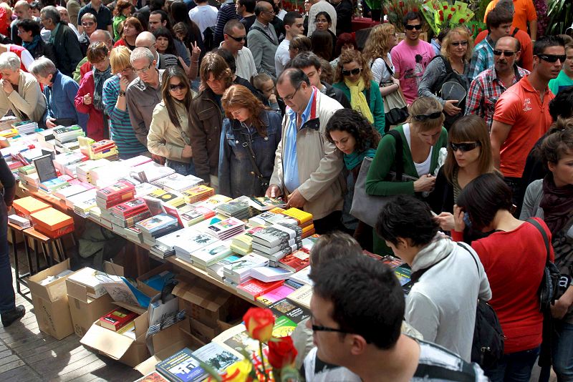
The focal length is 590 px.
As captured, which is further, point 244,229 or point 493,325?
point 244,229

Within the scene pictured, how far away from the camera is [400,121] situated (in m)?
6.11

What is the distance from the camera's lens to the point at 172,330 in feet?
13.6

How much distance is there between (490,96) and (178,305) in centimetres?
294

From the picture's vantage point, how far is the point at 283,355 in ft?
5.22

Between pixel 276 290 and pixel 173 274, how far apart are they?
57.7 inches

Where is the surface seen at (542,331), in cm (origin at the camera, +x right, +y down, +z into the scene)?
(128, 70, 294)

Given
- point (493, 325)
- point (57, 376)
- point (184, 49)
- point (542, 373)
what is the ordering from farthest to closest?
1. point (184, 49)
2. point (57, 376)
3. point (542, 373)
4. point (493, 325)

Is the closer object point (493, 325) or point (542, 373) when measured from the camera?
point (493, 325)

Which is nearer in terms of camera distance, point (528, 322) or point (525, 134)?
point (528, 322)

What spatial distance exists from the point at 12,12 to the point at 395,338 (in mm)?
12073

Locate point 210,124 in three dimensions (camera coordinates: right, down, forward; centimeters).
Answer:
(-64, -56, 503)

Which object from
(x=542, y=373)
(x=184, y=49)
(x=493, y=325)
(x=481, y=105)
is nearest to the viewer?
(x=493, y=325)

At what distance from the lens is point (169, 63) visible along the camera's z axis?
6754 millimetres

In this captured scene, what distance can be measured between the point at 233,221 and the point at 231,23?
2787 millimetres

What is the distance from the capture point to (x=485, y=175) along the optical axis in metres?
2.69

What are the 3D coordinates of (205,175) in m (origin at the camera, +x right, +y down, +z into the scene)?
(-0.72, -0.14, 5.22)

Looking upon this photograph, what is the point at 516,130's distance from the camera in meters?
4.19

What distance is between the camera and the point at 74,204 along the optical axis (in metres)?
4.81

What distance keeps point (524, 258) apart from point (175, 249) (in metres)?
2.31

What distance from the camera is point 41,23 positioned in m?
9.70

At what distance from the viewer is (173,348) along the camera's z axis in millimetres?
4133

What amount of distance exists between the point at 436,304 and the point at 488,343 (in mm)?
435
